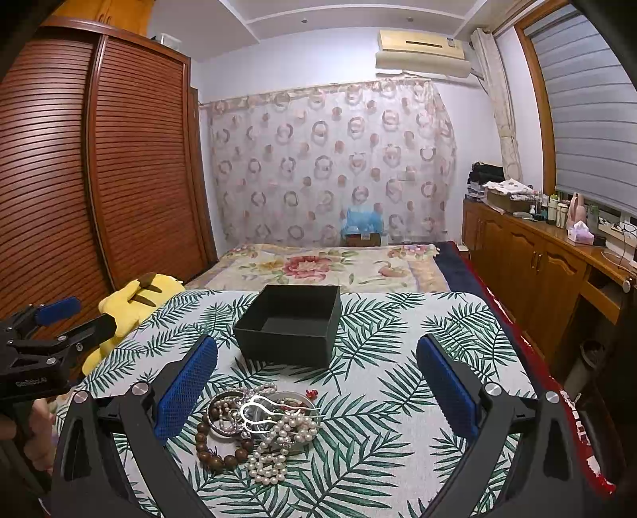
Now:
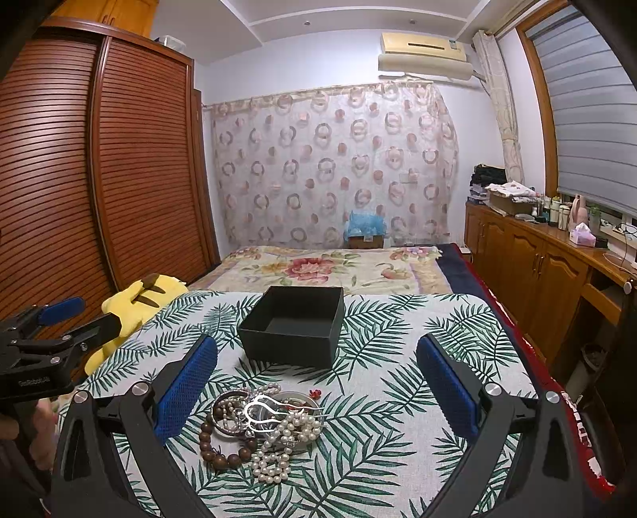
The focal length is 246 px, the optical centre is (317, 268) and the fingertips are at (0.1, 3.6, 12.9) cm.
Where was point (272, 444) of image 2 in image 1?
[269, 445]
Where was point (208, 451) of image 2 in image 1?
[204, 452]
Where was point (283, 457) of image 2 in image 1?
[279, 458]
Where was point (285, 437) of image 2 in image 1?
[281, 438]
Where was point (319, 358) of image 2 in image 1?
[316, 357]
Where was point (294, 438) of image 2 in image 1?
[290, 439]
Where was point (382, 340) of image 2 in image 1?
[379, 339]
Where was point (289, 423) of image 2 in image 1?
[285, 424]
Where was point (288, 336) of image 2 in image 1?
[284, 335]
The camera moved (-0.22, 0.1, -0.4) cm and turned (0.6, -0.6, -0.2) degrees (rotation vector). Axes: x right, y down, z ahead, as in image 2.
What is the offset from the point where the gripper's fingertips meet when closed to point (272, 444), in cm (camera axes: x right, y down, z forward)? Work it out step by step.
In image 1: (269, 445)
Lens distortion: too large to triangulate
Estimated depth ≈ 19.6 cm
Right of the camera ≈ -4.4 cm
Down from the camera ≈ 17.5 cm
From the fingertips = (right, down, depth) - fingertips = (-4.4, 17.5, 19.6) - (0.1, 3.6, 12.9) = (-4.5, 13.9, 6.7) cm
Between the fingers? no
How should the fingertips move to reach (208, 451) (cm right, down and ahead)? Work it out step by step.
In image 1: (204, 452)
Lens distortion: too large to triangulate
Estimated depth ≈ 18.1 cm
Right of the camera ≈ -11.2 cm
Down from the camera ≈ 18.7 cm
From the fingertips = (right, down, depth) - fingertips = (-11.2, 18.7, 18.1) - (0.1, 3.6, 12.9) = (-11.3, 15.1, 5.2) cm
Between the fingers? no
